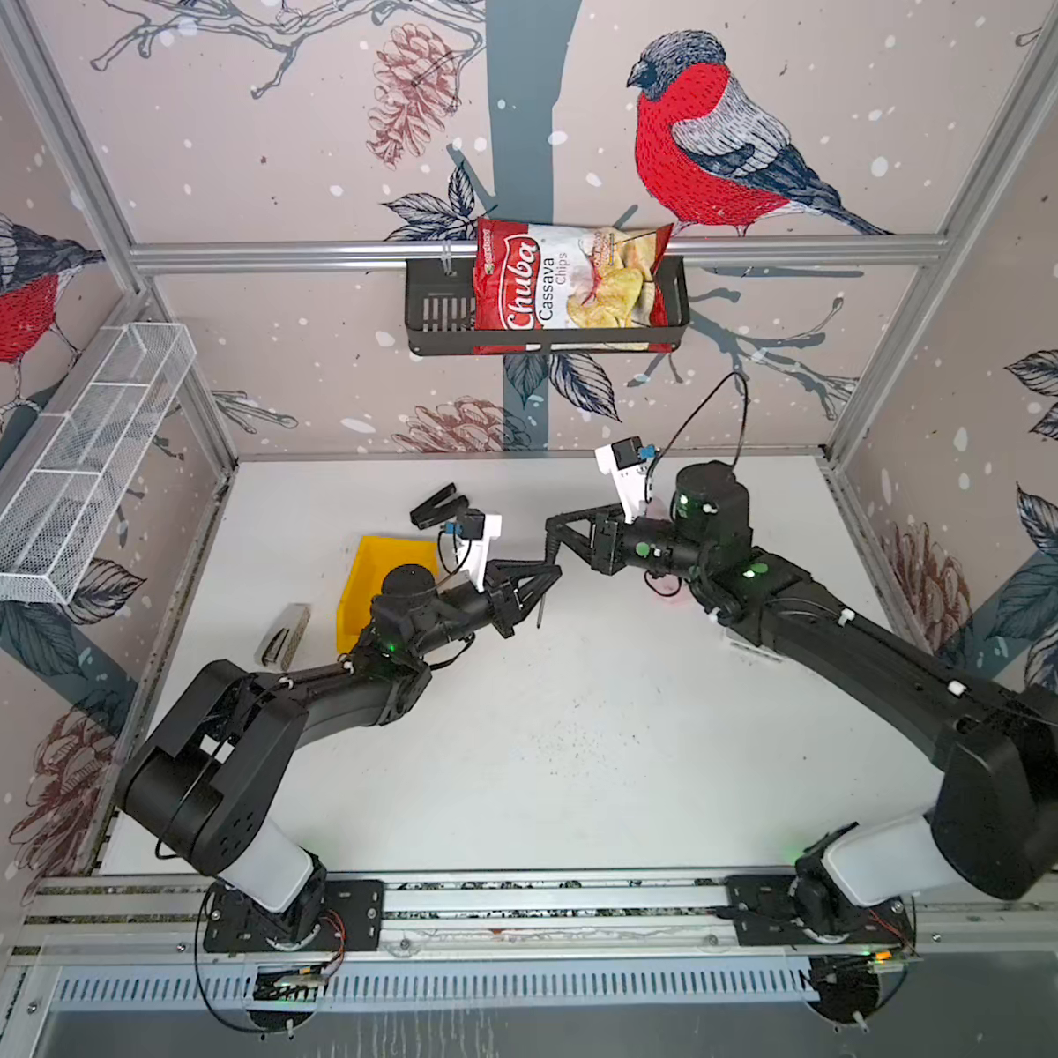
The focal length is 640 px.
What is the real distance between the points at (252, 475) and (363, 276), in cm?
45.8
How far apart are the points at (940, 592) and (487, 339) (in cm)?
79.5
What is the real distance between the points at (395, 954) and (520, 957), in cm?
14.2
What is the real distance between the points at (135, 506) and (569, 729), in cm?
73.9
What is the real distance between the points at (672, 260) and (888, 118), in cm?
31.2
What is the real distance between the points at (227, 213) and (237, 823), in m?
0.819
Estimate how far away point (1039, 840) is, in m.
0.436
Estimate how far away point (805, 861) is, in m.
0.675
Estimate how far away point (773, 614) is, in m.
0.574
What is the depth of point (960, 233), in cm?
91.0
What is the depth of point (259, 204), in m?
0.907
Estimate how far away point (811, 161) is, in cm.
88.2
